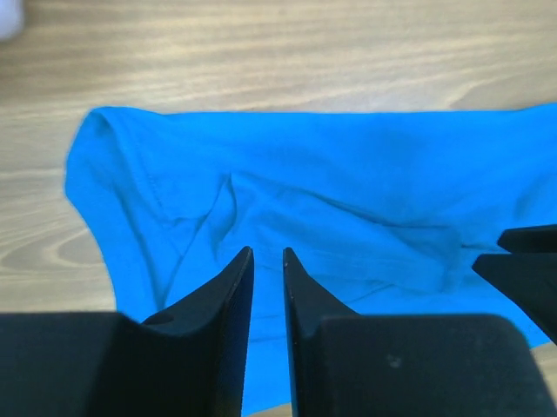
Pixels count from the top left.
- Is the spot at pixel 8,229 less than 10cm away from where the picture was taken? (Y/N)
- N
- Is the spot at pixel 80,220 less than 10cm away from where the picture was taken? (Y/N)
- N
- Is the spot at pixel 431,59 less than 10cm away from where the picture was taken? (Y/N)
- N
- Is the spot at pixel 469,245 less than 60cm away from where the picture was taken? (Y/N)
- Y
